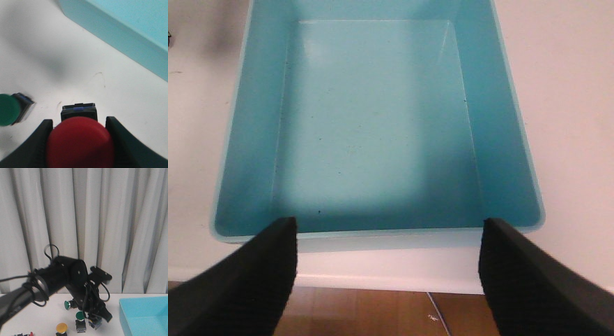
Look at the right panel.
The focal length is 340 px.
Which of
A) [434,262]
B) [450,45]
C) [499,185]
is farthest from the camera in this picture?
[450,45]

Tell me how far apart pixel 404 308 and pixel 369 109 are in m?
0.78

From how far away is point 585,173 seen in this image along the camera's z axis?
15.11 inches

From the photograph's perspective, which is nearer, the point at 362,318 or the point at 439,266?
the point at 439,266

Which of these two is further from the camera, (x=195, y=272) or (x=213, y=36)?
(x=213, y=36)

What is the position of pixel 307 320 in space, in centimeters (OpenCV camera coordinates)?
(-23.0, 45.5, 98.1)

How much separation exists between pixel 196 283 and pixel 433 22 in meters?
0.45

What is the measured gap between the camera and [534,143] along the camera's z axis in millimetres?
396

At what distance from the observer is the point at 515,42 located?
17.97 inches

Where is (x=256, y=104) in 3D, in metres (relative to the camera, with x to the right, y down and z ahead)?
(-0.125, -0.052, 0.325)

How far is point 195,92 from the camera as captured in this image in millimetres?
407

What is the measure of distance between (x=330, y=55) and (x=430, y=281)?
0.943ft

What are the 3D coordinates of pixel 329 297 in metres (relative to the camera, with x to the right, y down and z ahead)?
(-0.173, 0.400, 1.006)

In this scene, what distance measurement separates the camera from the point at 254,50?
0.33 m

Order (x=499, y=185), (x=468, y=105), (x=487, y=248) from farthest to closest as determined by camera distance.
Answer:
(x=468, y=105) → (x=499, y=185) → (x=487, y=248)

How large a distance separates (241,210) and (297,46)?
23.7 cm

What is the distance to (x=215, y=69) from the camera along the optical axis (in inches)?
16.62

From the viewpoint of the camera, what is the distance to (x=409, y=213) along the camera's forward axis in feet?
1.13

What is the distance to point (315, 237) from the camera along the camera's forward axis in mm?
240

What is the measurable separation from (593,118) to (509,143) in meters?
0.19

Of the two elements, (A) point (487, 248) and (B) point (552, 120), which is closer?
(A) point (487, 248)

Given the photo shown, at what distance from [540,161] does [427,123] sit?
13.3cm

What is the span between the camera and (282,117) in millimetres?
387
